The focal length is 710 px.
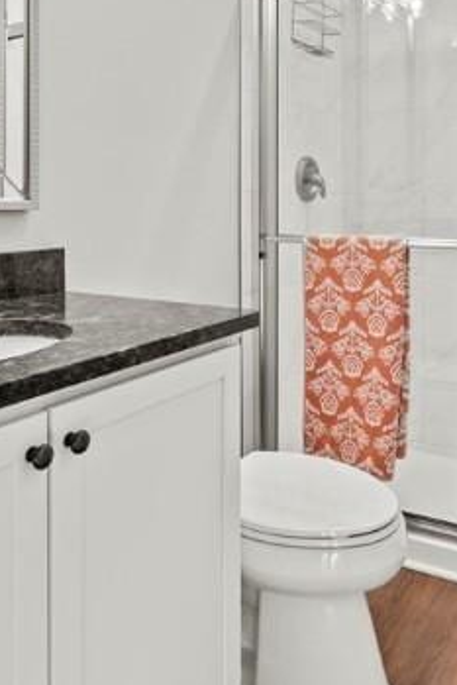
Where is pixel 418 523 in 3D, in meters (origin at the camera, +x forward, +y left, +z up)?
(2.26, -0.58, -0.53)

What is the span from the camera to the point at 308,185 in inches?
93.0

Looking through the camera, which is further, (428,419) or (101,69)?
(428,419)

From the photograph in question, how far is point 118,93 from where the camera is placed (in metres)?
1.72

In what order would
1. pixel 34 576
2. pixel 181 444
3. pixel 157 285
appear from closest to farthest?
pixel 34 576
pixel 181 444
pixel 157 285

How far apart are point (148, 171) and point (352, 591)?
3.59 ft

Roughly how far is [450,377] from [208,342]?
139 centimetres

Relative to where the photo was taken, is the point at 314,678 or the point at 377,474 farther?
the point at 377,474

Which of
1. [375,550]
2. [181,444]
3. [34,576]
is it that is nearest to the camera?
[34,576]

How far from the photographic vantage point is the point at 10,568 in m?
0.93

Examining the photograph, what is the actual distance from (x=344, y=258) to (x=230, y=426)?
99 centimetres

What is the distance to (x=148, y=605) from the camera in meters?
1.17

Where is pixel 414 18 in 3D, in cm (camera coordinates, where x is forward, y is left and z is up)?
(212, -61, 106)

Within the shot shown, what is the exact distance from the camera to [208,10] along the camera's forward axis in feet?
6.54

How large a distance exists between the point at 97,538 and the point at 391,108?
180cm

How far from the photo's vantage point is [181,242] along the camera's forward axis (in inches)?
79.2

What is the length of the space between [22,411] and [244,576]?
0.86 metres

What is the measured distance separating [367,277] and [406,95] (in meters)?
0.68

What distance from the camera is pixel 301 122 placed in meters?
2.35

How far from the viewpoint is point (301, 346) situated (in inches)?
92.1

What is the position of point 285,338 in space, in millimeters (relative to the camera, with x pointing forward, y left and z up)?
(2410, -195, 25)

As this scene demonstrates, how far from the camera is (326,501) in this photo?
1.73m
